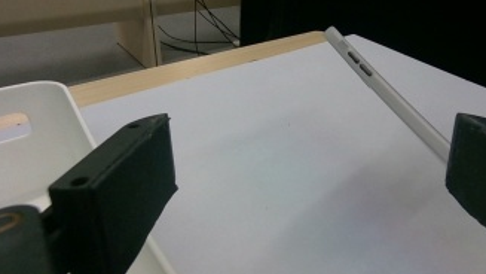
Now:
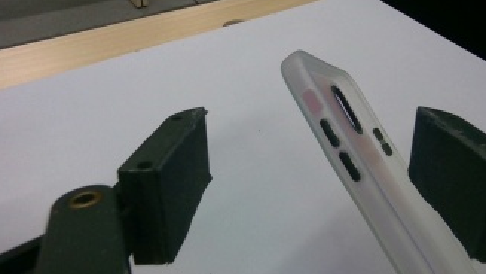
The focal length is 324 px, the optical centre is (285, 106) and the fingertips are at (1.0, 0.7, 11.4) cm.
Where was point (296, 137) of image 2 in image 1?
[319, 127]
